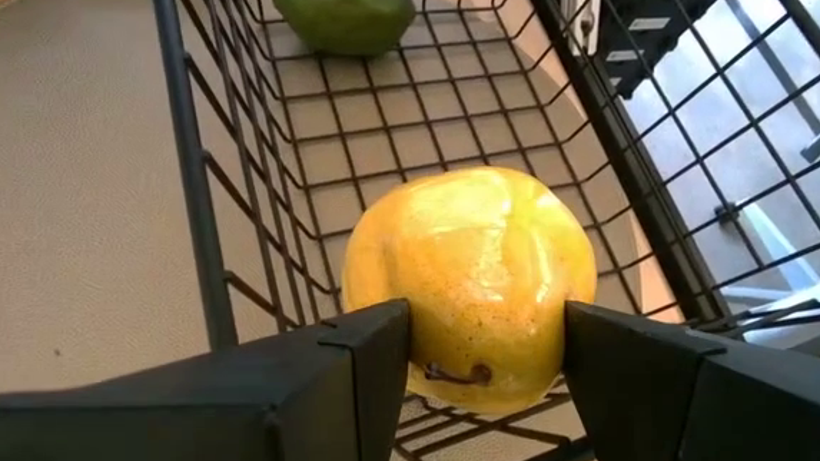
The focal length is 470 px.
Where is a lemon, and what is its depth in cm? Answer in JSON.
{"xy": [468, 285], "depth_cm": 10.8}
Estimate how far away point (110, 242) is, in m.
0.212
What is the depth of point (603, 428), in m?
0.093
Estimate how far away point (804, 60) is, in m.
1.498
